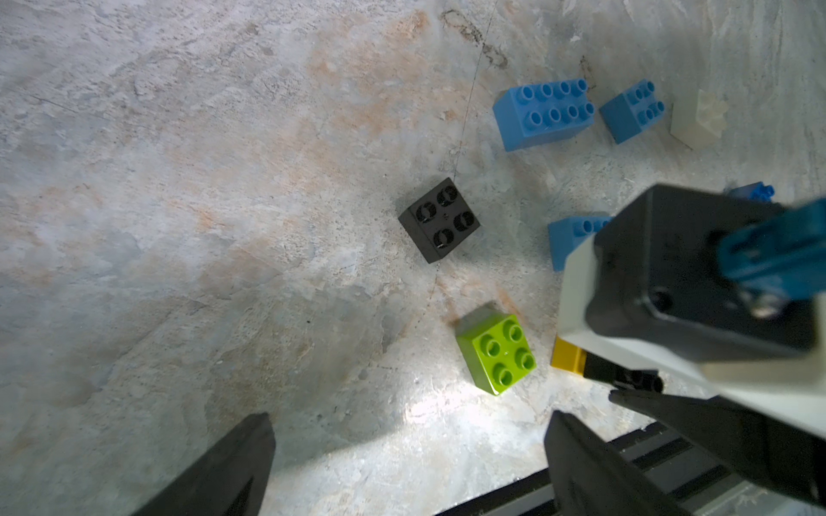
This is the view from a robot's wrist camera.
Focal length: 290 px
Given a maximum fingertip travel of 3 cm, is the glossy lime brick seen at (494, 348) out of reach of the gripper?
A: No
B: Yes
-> B
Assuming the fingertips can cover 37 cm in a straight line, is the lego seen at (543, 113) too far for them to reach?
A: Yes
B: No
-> B
